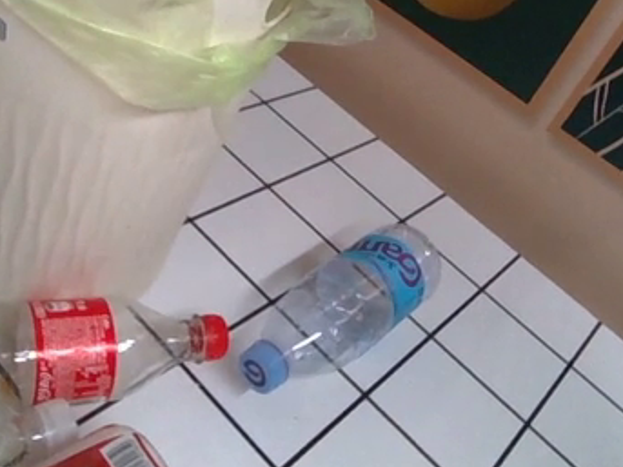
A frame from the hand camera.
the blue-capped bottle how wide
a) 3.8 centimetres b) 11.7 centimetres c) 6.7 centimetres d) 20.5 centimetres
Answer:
c)
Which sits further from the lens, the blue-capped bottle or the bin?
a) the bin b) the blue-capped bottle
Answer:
b)
